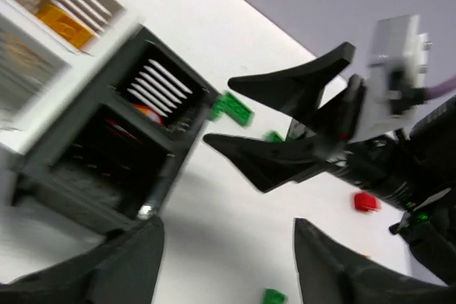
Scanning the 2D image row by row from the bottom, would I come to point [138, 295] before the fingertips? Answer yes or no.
Yes.
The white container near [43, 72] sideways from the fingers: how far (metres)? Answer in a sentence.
The side offset from the fingertips to the white container works out to 0.169 m to the left.
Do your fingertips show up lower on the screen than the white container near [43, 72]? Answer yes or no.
Yes.
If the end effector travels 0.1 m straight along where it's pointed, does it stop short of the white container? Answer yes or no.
yes
